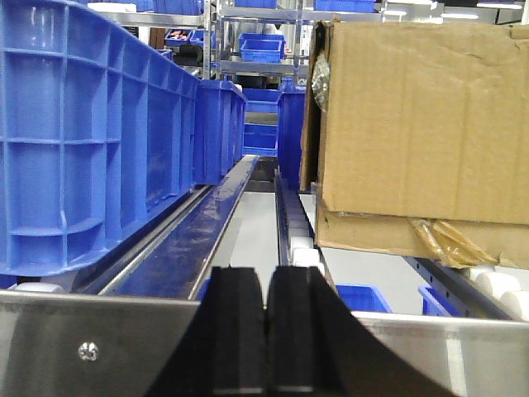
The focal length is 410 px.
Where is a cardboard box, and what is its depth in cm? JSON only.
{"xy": [413, 125], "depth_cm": 32.5}
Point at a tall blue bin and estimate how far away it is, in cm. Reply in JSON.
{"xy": [83, 132], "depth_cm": 26.4}
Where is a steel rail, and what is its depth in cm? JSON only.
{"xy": [92, 339], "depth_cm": 20.6}
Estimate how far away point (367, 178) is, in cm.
33.4
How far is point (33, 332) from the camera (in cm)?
20.7
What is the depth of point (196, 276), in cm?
27.8
